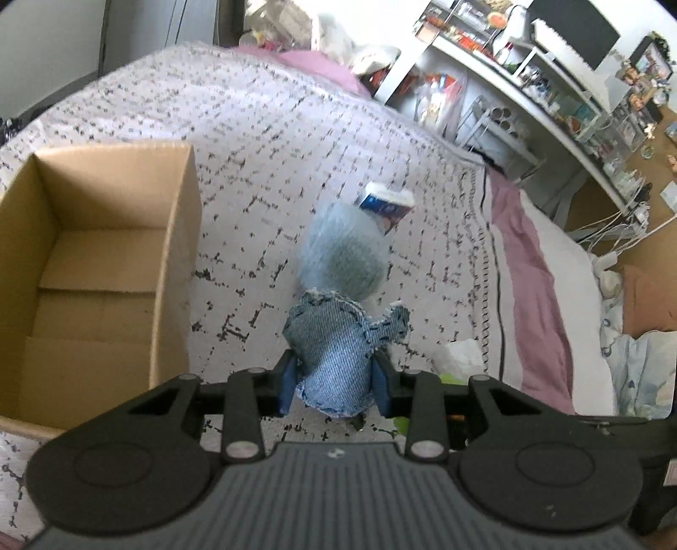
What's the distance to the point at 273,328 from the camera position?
~248 millimetres.

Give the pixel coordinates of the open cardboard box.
177,254

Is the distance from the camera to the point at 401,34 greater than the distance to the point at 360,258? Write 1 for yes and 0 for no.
1

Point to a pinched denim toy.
338,350

